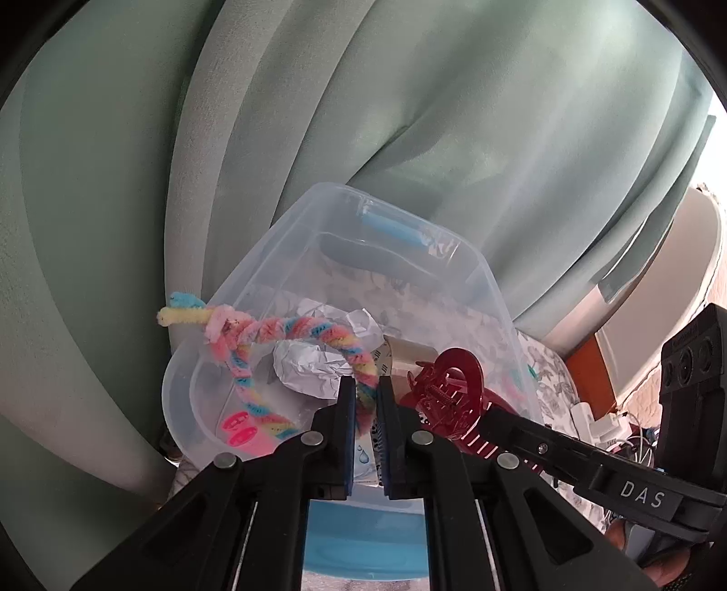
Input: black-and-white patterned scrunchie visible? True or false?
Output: False
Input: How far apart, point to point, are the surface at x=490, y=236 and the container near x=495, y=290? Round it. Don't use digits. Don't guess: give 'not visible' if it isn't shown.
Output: Seventeen centimetres
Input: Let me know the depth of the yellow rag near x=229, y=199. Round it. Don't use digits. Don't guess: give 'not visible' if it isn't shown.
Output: not visible
